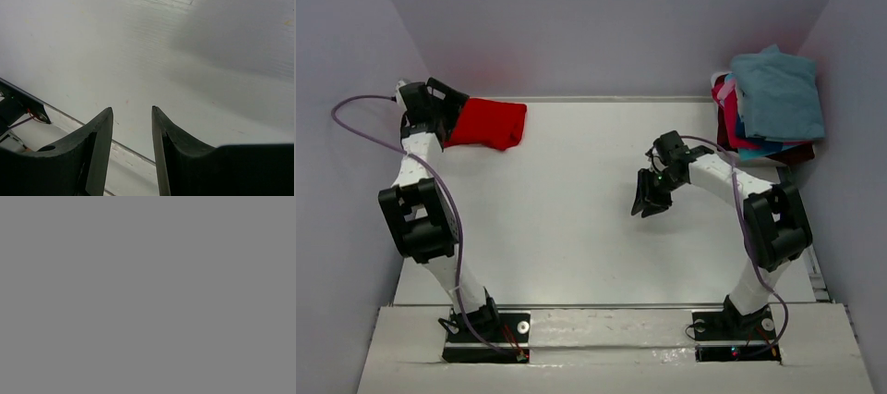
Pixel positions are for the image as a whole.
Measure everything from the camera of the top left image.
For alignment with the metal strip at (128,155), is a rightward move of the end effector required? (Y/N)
N

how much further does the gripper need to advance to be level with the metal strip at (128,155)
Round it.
Approx. 0.06 m

